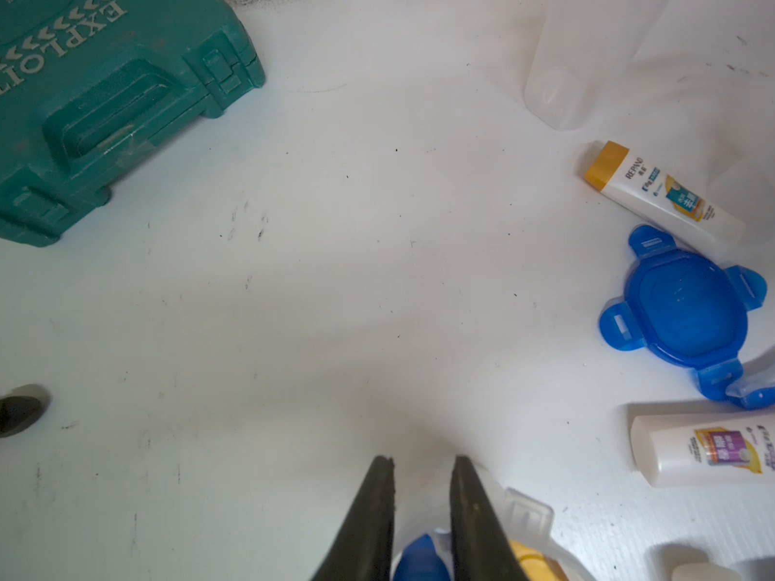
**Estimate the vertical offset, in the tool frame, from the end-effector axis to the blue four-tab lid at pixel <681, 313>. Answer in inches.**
down: 1.4 inches

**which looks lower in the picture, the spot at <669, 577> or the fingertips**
the spot at <669, 577>

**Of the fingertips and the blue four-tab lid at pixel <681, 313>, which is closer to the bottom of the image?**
the fingertips

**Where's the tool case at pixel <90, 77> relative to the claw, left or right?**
left

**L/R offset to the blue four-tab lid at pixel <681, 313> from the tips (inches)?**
right: 7.5 inches

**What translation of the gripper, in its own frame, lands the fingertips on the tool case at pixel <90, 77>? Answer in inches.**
left: 10.0 inches; up: 4.4 inches; forward: 8.9 inches

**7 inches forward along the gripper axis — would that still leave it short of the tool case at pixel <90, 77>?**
yes

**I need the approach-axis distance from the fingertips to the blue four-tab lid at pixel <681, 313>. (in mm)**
144 millimetres

